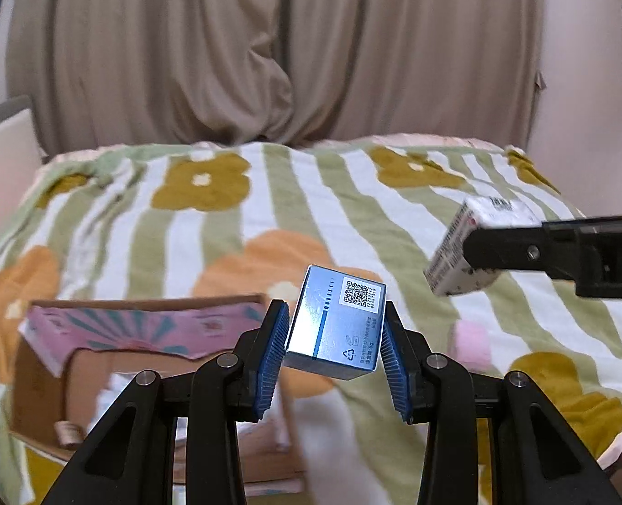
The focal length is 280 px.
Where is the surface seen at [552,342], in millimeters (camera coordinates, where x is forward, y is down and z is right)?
(288, 143, 357)

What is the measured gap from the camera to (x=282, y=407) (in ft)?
0.649

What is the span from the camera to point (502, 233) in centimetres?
10.5

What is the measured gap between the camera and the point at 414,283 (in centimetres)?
38.8

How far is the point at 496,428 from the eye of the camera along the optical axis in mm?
54

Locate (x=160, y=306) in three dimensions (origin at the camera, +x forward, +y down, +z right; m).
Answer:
(0.244, 0.053, -0.149)

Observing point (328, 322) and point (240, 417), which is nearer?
point (240, 417)

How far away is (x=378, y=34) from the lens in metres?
0.721

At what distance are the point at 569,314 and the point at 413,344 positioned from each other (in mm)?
456

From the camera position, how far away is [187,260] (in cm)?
43.7

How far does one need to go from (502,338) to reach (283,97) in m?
0.831

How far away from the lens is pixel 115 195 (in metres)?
0.551

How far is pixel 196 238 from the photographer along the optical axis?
46.3 centimetres

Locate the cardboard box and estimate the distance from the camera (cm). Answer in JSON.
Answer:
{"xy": [127, 360], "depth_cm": 28.3}

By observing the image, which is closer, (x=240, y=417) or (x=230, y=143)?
(x=240, y=417)

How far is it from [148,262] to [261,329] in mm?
422

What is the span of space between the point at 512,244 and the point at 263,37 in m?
0.856

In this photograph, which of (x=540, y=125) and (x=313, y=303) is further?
(x=540, y=125)

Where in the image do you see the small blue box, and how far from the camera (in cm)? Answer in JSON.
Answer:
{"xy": [336, 329], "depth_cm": 9.4}
